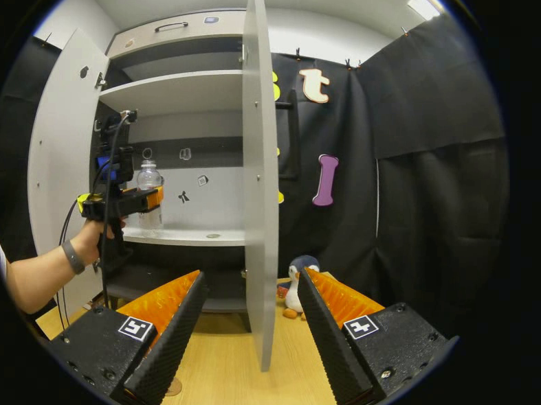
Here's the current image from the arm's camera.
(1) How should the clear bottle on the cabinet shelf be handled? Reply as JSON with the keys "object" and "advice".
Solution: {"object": "clear bottle", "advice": "Grip it gently around the body and keep it upright so it is not crushed or tipped over."}
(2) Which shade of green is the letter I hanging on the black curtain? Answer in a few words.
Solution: It isn't green; it's purple.
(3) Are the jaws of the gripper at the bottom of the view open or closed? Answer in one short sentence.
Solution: The gripper's jaws are open.
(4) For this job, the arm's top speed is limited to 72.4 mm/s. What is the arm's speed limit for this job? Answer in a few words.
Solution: 72.4 mm/s
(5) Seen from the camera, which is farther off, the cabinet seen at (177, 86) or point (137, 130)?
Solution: point (137, 130)
